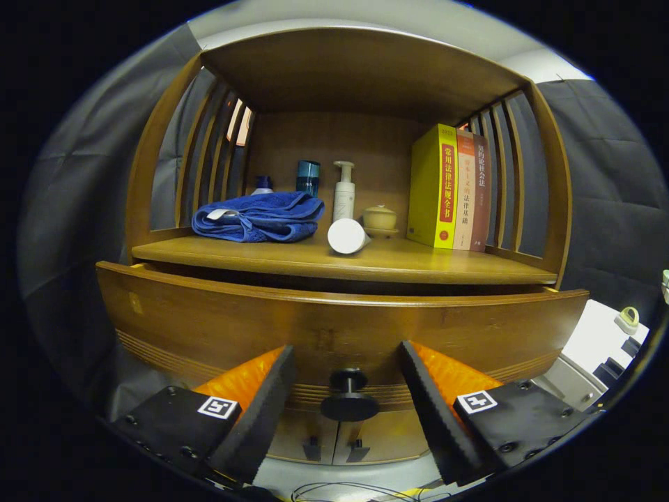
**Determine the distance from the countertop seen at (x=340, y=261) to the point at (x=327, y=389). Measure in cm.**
13.8 cm

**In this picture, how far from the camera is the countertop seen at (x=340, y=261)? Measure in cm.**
22.6 cm

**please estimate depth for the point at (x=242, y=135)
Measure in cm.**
53.3 cm

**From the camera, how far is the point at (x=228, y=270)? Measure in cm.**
21.8 cm

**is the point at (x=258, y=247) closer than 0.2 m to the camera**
no

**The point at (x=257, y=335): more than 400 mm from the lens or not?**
no

